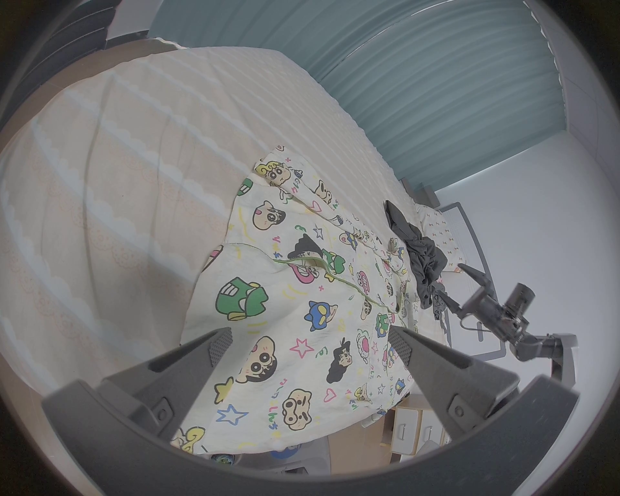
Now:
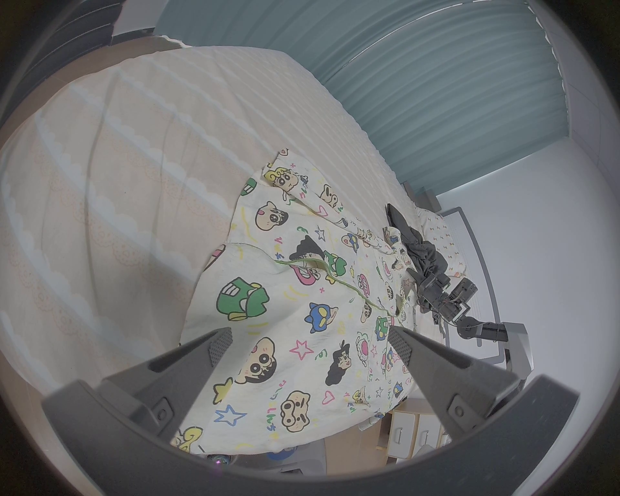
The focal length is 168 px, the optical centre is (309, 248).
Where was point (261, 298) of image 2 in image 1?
[260, 297]
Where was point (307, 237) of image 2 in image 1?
[305, 236]
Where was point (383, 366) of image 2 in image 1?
[384, 363]
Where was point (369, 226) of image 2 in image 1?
[368, 223]
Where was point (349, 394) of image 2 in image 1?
[351, 391]
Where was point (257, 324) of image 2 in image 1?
[257, 323]
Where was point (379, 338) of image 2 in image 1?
[379, 335]
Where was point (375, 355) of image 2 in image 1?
[376, 352]
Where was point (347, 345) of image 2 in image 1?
[347, 342]
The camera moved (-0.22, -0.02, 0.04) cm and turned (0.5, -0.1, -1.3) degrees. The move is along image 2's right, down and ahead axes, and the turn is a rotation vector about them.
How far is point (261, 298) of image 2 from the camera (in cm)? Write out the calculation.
Match in image 1: (260, 297)
Lens distortion: small
Corrected for the turn = (260, 297) rotated by (-0.5, 0.1, 1.3) degrees = (259, 297)
Shift in x = 259 - 261 = -2 px, too small to triangulate
Depth ~ 16.0 cm
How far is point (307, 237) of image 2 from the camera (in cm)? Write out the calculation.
Match in image 1: (305, 236)
Lens distortion: small
Corrected for the turn = (305, 236) rotated by (-0.5, 0.1, 1.3) degrees = (306, 237)
Shift in x = 306 - 307 = -1 px, too small to triangulate
Depth ~ 23.1 cm
